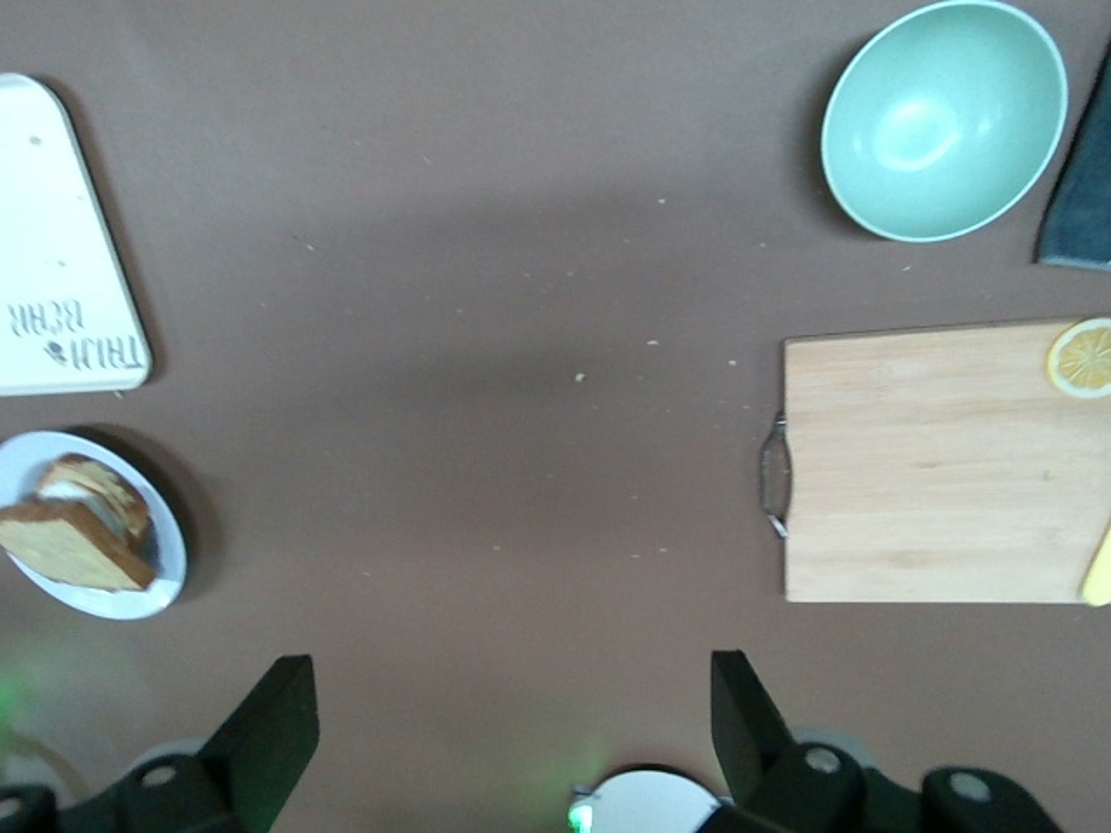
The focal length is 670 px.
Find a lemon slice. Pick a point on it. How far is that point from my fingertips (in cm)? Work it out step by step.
Where the fingertips would meet: pixel (515, 663), depth ≈ 16.4 cm
Lemon slice: pixel (1078, 363), depth ≈ 47.0 cm
Ahead = object depth − fingertip depth = 47.0 − 16.4 = 30.6 cm
Right of the fingertips ≈ 37.8 cm
Down from the fingertips ≈ -9.9 cm
Distance = √(ahead² + right² + down²) = √(30.6² + 37.8² + (-9.9)²) = 49.6 cm
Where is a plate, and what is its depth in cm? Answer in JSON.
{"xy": [28, 452], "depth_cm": 65.4}
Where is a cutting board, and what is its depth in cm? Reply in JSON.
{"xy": [950, 478], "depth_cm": 52.0}
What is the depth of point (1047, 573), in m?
0.536
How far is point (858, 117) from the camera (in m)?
0.431
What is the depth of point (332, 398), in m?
0.605
